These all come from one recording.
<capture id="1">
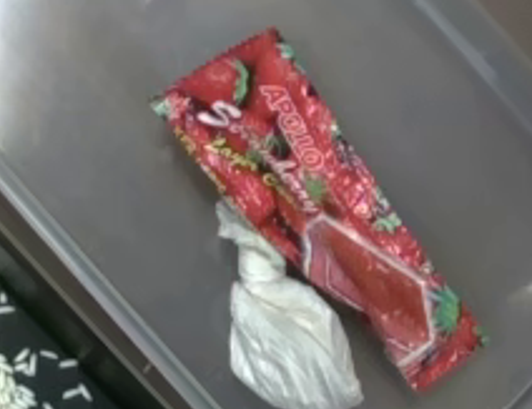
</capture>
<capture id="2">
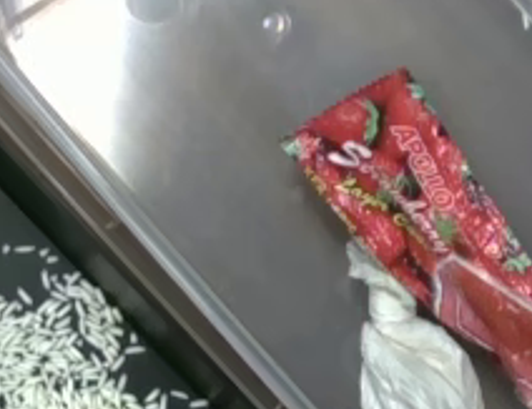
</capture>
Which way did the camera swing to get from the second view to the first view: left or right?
right

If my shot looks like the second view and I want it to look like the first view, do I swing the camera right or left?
right

